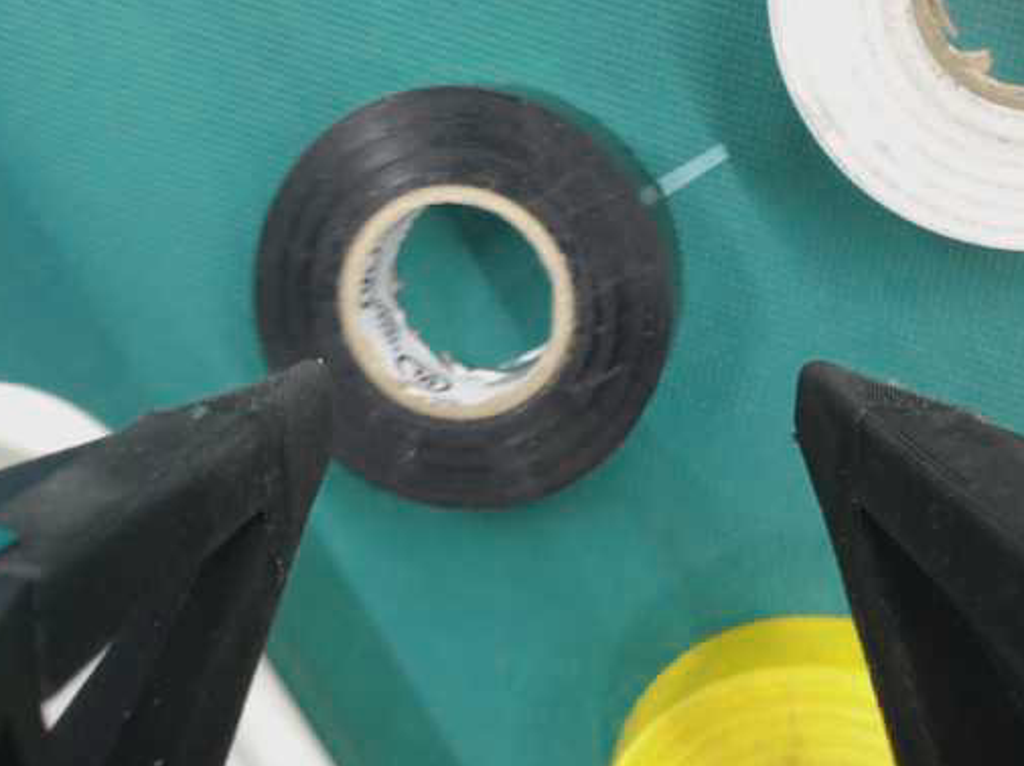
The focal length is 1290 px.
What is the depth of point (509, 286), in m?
0.222
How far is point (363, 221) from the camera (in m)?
0.204
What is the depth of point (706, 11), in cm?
20.7
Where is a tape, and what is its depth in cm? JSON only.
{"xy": [449, 432], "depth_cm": 20.9}
